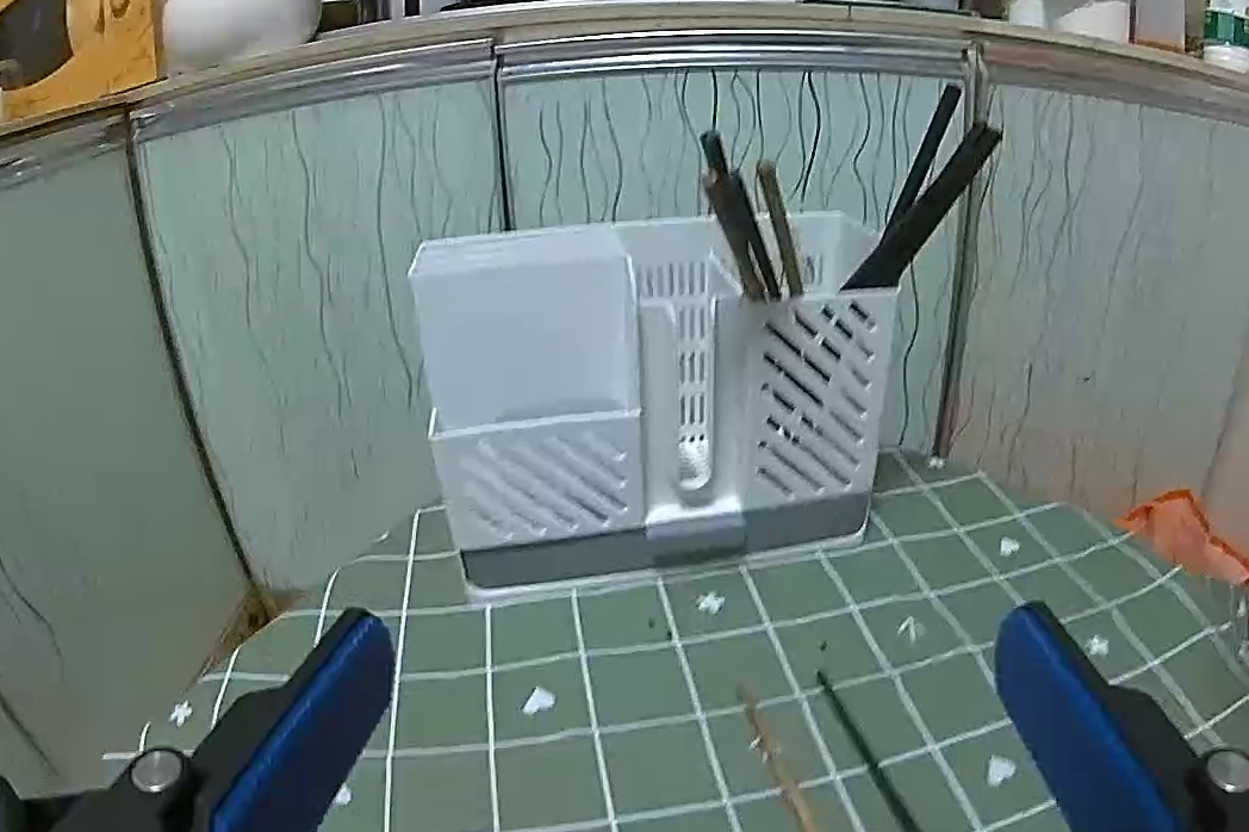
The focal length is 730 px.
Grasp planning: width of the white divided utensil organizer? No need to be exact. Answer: approximately 24 centimeters
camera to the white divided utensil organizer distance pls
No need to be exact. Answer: approximately 35 centimeters
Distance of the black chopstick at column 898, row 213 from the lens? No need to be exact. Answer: approximately 34 centimeters
